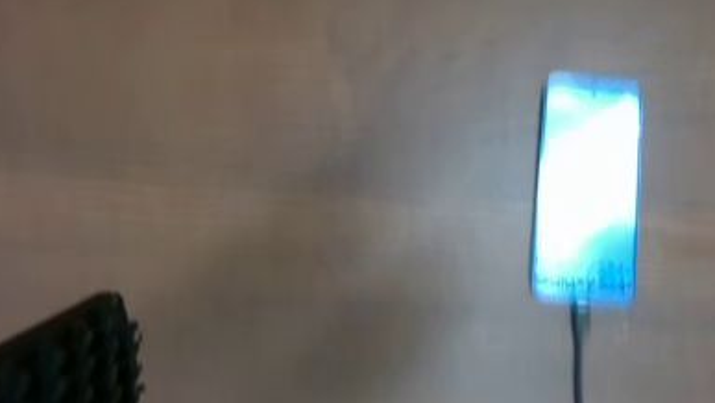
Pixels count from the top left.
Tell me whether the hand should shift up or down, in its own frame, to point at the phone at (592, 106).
down

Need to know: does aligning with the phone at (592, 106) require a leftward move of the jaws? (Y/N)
N

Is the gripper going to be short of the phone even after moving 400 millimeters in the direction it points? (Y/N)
N

